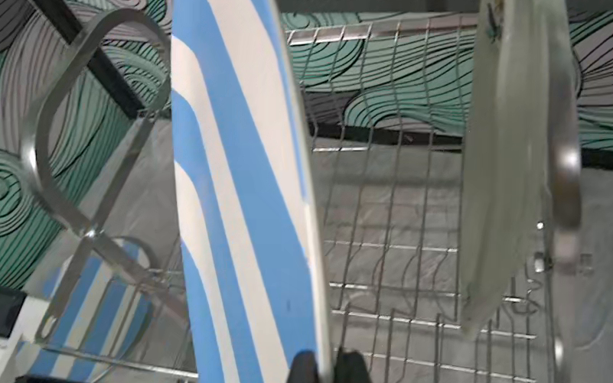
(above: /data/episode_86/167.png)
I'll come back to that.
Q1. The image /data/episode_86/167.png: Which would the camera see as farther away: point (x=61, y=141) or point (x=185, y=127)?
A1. point (x=61, y=141)

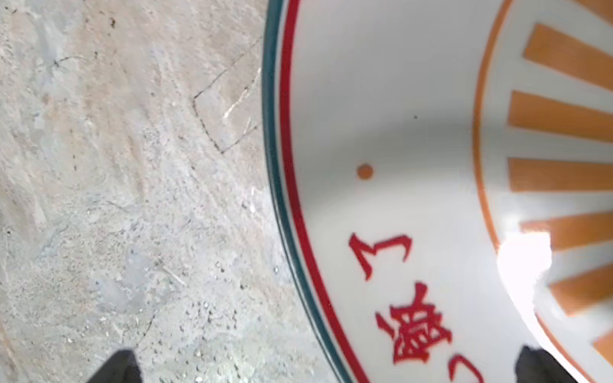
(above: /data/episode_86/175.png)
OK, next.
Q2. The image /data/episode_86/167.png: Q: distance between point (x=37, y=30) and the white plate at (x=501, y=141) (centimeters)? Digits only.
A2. 85.2

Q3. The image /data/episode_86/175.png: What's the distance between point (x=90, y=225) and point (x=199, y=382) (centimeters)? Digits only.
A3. 7.1

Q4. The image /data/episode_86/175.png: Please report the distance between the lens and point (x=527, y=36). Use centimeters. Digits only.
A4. 9.9

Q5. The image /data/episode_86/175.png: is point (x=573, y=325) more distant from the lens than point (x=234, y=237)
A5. No.

